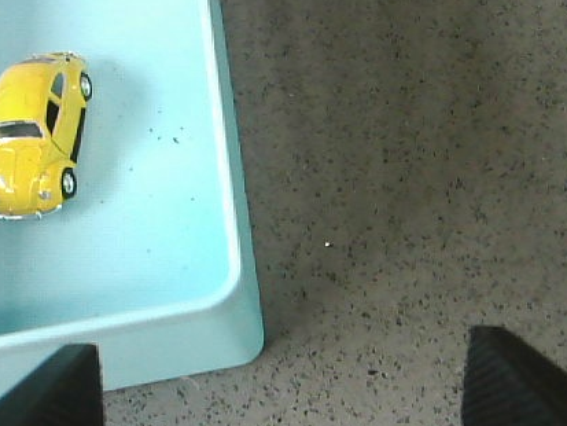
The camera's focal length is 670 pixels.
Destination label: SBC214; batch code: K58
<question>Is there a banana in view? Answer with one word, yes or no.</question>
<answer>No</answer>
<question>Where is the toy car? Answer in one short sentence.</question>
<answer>The toy car is in the light blue tray.</answer>
<question>In three-dimensional space, how far apart are the blue box at column 228, row 237 and the yellow beetle at column 32, row 138? Roughly is fine. Reply in plain English.</question>
<answer>~18 cm</answer>
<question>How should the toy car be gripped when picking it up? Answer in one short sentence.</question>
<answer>Grip it gently across both sides of its body so it does not roll away.</answer>
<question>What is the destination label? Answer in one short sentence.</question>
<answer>The destination label is SBC214.</answer>
